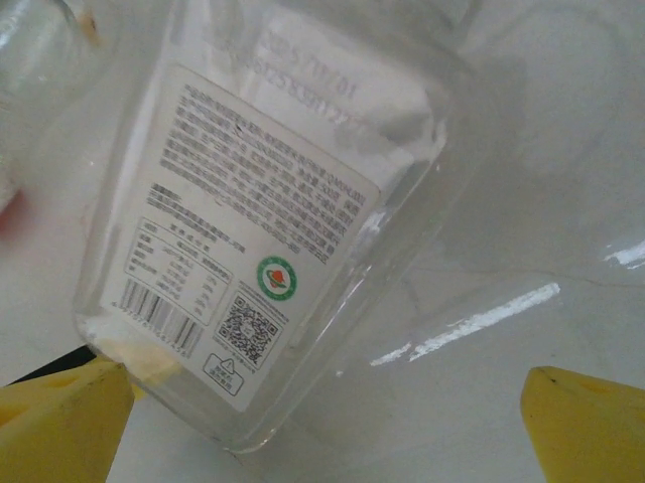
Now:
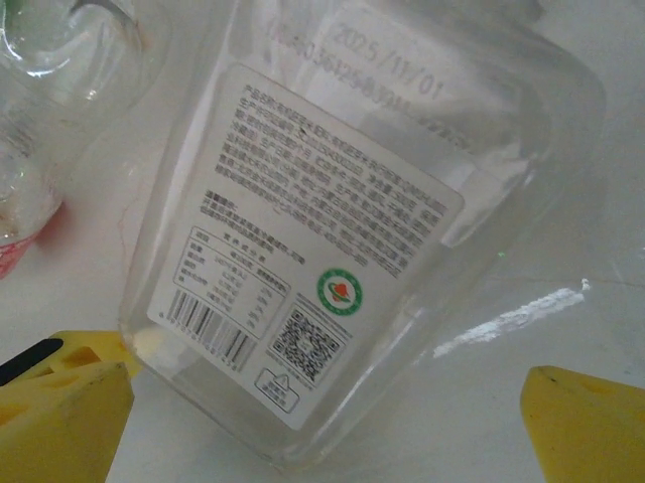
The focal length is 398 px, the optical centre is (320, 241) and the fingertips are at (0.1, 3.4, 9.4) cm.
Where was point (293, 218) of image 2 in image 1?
[233, 209]
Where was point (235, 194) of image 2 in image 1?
[179, 187]
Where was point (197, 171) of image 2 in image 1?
[143, 164]
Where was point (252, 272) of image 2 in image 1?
[198, 261]
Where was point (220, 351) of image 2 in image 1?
[170, 338]
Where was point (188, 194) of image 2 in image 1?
[136, 186]
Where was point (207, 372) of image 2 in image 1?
[158, 359]
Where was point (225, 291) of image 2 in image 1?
[173, 279]
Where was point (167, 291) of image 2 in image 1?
[119, 280]
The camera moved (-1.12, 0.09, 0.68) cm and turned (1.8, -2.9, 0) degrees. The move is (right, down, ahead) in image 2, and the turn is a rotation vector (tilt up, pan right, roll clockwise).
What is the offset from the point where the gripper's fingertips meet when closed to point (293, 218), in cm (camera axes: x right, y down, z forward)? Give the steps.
Same point in image 1: (233, 209)
Lens distortion: small
Corrected for the turn = (233, 209) rotated by (-1.8, 2.9, 0) degrees = (254, 222)
Disparity in x = 254 - 293 = -39 px
Pixels from centre = 254 - 320 = -66 px
Depth = (focal length * move right - pixels from centre * move ahead) / disparity = (398 * (-1.12) - (-66) * 0.68) / (-39) = (-445.76 - (-44.88)) / (-39) = -400.88 / (-39) = 10.3 cm
Right of the camera = (x - centre x) * depth / focal length = (293 - 320) * 10.3 / 398 = -0.7 cm
Down from the camera = (y - centre y) * depth / focal length = (218 - 241) * 10.3 / 398 = -0.6 cm
Offset = (right, down, depth) - fingertips = (-0.7, -0.6, 10.3) - (0.1, 3.4, 9.4) = (-0.8, -4.0, 0.9) cm
Is that point where the fingertips would close? no
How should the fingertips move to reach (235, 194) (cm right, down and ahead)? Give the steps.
Same point in image 1: (179, 187)
Lens distortion: small
Corrected for the turn = (179, 187) rotated by (-1.8, 2.9, 0) degrees = (202, 200)
Disparity in x = 202 - 235 = -33 px
Pixels from centre = 202 - 320 = -118 px
Depth = (focal length * move right - pixels from centre * move ahead) / disparity = (398 * (-1.12) - (-118) * 0.68) / (-33) = (-445.76 - (-80.24)) / (-33) = -365.52 / (-33) = 11.1 cm
Right of the camera = (x - centre x) * depth / focal length = (235 - 320) * 11.1 / 398 = -2.4 cm
Down from the camera = (y - centre y) * depth / focal length = (194 - 241) * 11.1 / 398 = -1.3 cm
Offset = (right, down, depth) - fingertips = (-2.4, -1.3, 11.1) - (0.1, 3.4, 9.4) = (-2.5, -4.7, 1.7) cm
Is that point where the fingertips would close? no
